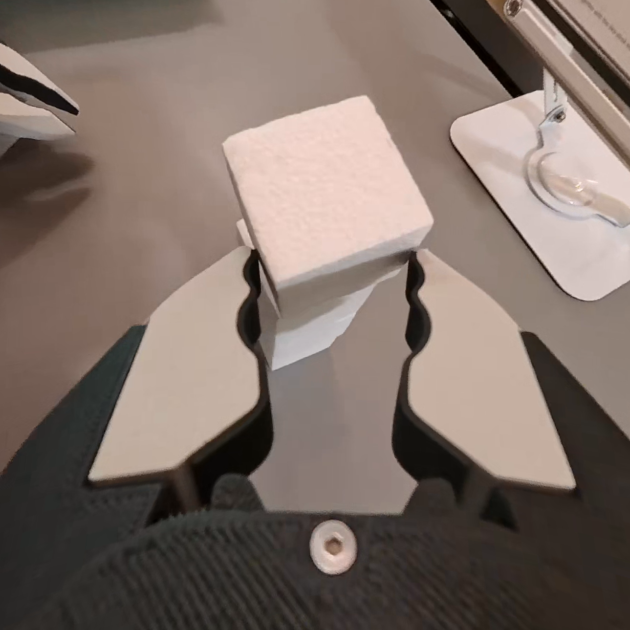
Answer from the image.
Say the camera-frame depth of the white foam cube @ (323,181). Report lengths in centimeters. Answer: 10.6
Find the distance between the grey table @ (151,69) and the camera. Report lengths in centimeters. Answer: 37.2
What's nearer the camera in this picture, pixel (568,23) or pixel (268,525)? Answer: pixel (268,525)
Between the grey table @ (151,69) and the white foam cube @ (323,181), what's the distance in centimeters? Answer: 37.3
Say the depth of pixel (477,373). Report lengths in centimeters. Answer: 8.2
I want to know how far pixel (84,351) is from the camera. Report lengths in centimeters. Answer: 29.4
